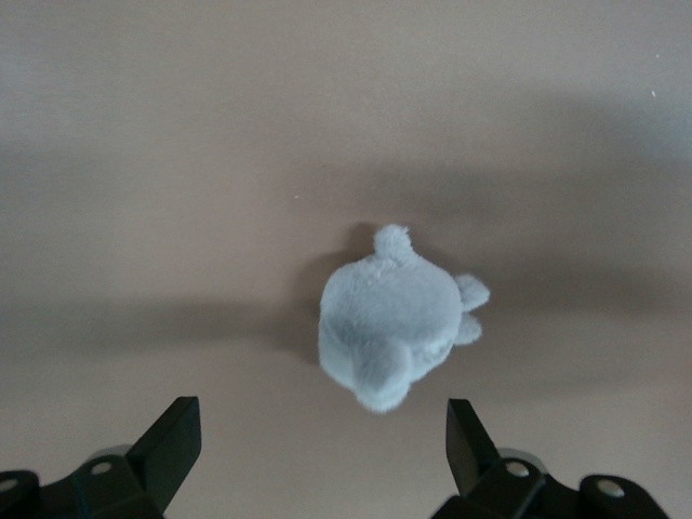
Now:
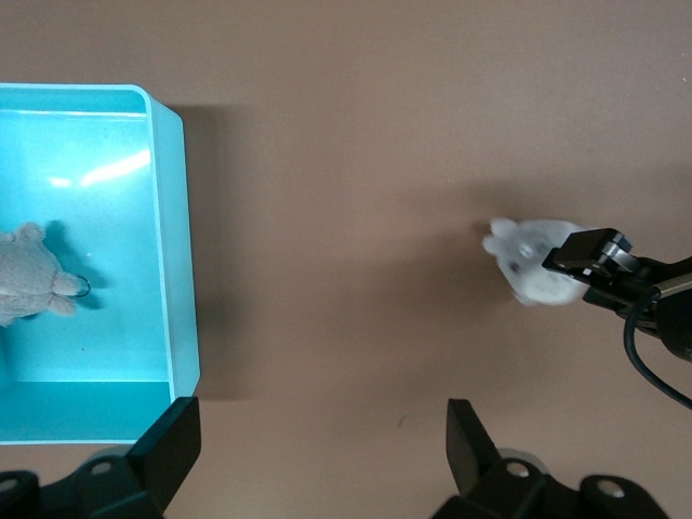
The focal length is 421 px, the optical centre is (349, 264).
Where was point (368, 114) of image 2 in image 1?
[140, 47]
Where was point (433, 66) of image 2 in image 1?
out of view
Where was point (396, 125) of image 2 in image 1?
[200, 82]
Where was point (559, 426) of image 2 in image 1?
out of view
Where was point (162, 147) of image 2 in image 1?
out of view
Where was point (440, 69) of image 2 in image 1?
out of view
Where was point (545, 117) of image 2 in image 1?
[467, 115]
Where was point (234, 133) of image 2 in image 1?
out of view
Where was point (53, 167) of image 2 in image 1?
out of view
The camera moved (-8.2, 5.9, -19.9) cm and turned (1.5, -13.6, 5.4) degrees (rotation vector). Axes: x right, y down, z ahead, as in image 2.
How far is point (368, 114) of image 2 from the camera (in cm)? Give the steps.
Match in image 1: (140, 47)
Lens distortion: small
Corrected for the turn = (140, 47) rotated by (-1.5, 13.6, -5.4) degrees = (238, 93)
Shift in x = 238 - 368 = -130 px
Pixels from centre = 238 - 349 = -111 px
Depth = (focal length * move right - pixels from centre * move ahead) / shift = (421 * (-8.2) - (-111) * (-19.9)) / (-130) = (-3452.2 - 2208.9) / (-130) = -5661.1 / (-130) = 43.5 cm
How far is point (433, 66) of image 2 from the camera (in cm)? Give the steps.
Match in image 1: out of view, so can't triangulate
Estimated depth ~ 42.5 cm
